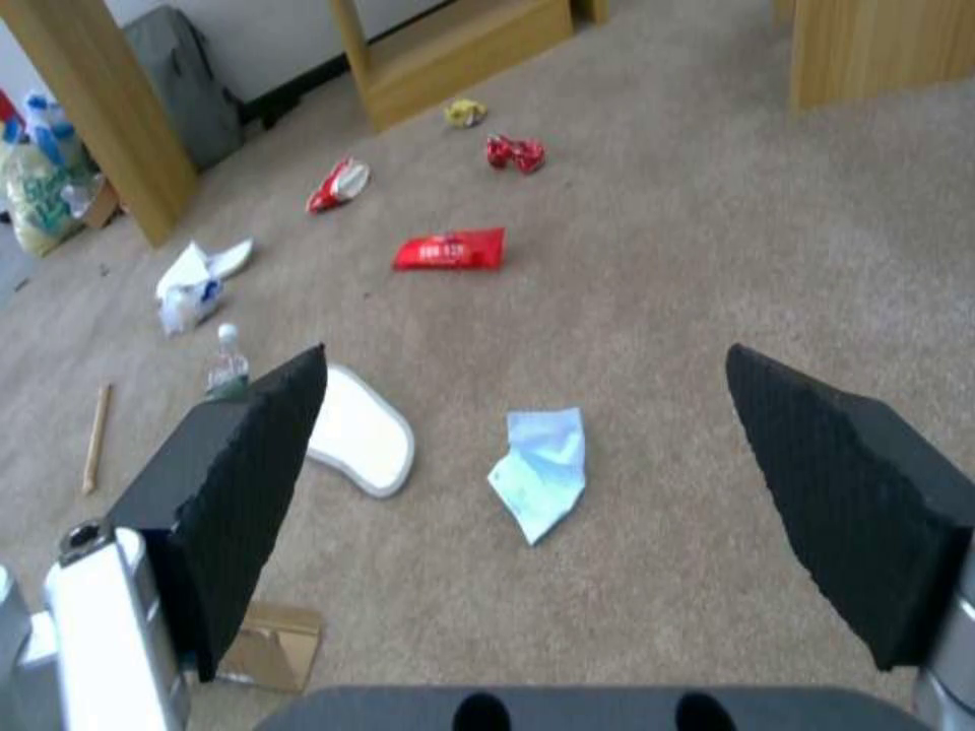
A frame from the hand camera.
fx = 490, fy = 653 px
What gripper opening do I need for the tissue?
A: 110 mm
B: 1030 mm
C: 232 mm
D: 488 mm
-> A
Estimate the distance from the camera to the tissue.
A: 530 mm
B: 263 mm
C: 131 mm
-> A
